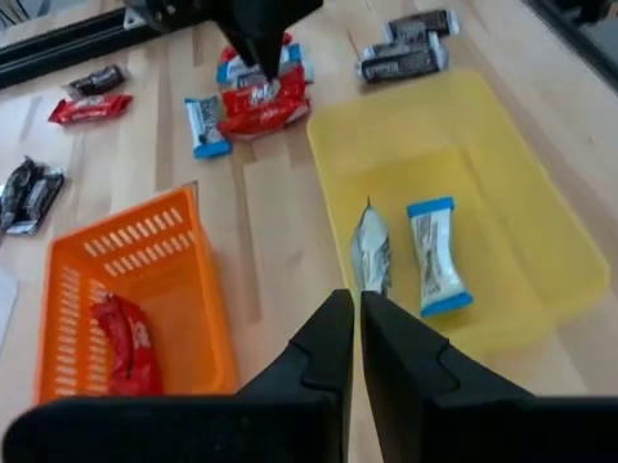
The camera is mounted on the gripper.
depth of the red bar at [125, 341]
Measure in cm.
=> around 27.9cm
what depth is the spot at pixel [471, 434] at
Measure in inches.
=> around 1.8in
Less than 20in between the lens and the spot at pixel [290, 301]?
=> yes
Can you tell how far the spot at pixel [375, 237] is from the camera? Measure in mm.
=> around 275mm
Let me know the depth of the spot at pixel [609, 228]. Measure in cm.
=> around 27.5cm
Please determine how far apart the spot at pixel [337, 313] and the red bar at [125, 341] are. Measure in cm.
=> around 23.6cm
